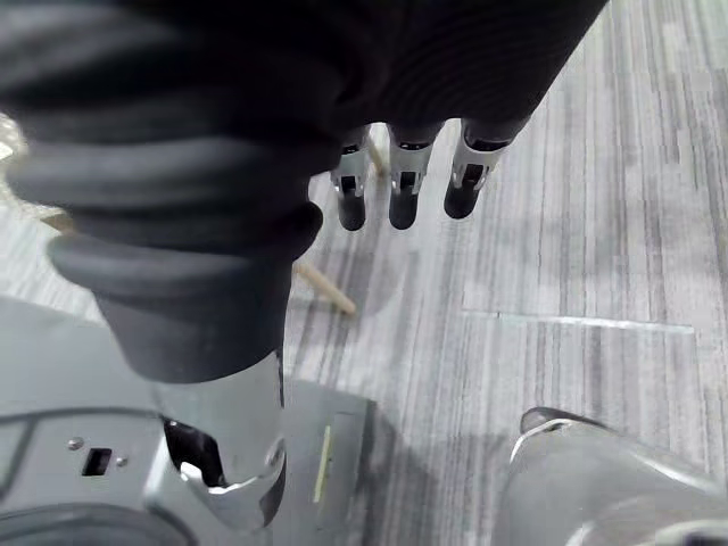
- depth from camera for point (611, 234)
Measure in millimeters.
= 581
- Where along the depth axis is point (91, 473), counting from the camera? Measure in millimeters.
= 204
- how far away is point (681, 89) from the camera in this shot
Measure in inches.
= 25.0
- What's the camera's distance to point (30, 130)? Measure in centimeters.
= 4.0
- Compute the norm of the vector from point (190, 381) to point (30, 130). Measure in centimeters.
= 4.3
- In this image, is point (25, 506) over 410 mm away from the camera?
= nope
